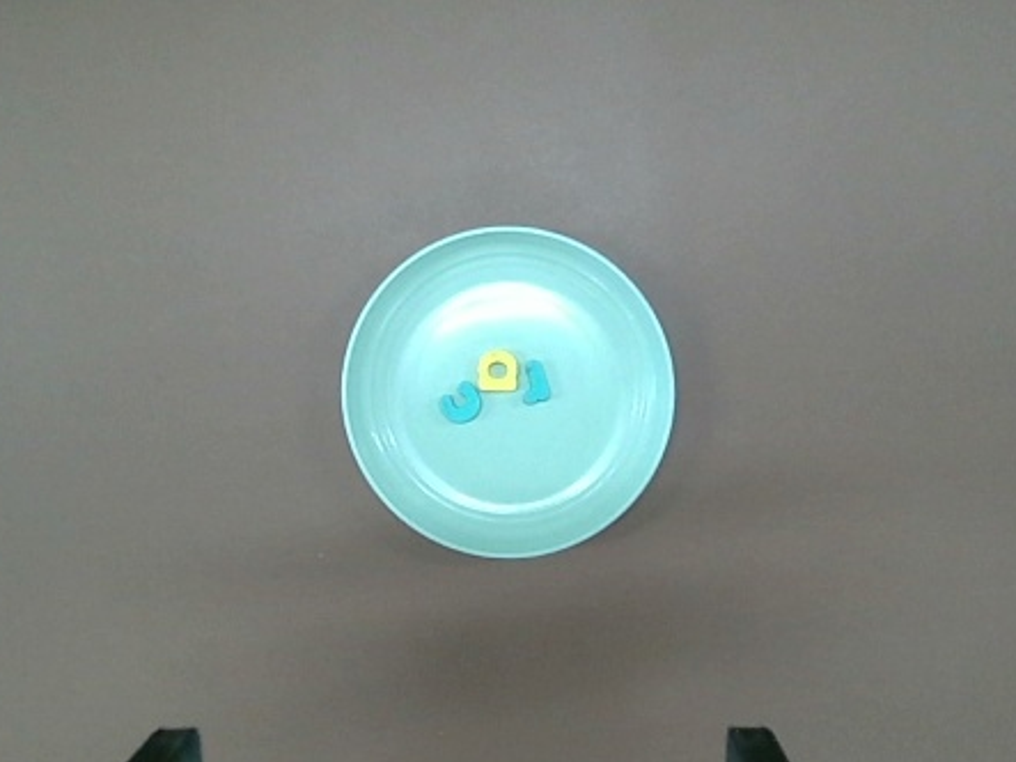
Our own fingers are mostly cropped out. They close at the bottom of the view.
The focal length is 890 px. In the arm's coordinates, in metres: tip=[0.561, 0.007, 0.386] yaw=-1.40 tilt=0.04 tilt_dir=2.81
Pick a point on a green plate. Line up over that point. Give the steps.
Green plate: pixel (537, 483)
Going straight down, the gripper lands at: (518, 436)
Error right in the picture: about 0.011 m
Error up in the picture: about -0.028 m
Picture right, in the arm's axes = (cos(yaw), sin(yaw)) = (cos(-1.40), sin(-1.40)) = (0.170, -0.985)
Picture up, in the arm's axes = (-sin(yaw), cos(yaw)) = (0.985, 0.170)
Move = error right * picture right + error up * picture up = 0.011 * (0.170, -0.985) + (-0.028) * (0.985, 0.170) = (-0.026, -0.016) m
Goal = tip + move = (0.561, 0.007) + (-0.026, -0.016) = (0.535, -0.009) m
Distance to move = sqrt((-0.026)^2 + (-0.016)^2) = 0.031 m
Lined up to begin with (within 0.02 m)? 0.031 >= 0.02, so no
